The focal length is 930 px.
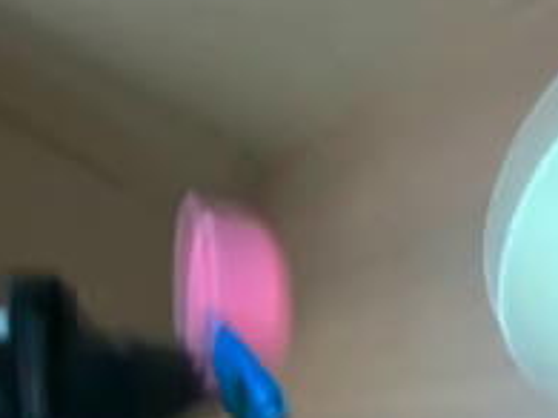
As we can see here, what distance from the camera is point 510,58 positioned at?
2.430ft

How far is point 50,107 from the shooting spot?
1077 mm

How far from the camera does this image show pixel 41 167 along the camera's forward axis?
105.4cm

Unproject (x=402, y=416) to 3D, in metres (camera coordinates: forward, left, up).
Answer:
(0.631, -0.086, -0.142)

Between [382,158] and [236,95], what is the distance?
0.257 metres

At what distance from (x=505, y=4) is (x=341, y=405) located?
363 mm

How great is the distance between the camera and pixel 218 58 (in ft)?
3.305

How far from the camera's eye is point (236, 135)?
3.740 ft

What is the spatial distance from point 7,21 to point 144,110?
17.8 cm

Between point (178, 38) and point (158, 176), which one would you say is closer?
point (178, 38)

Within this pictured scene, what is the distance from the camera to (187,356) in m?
0.372

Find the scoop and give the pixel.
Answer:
[233, 284]

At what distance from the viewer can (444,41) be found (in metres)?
0.851

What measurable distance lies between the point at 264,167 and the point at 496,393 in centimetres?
62.9

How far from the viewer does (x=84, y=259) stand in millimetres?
1048

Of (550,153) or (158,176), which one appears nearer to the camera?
(550,153)

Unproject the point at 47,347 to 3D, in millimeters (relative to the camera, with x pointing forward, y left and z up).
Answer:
(348, 82, -50)
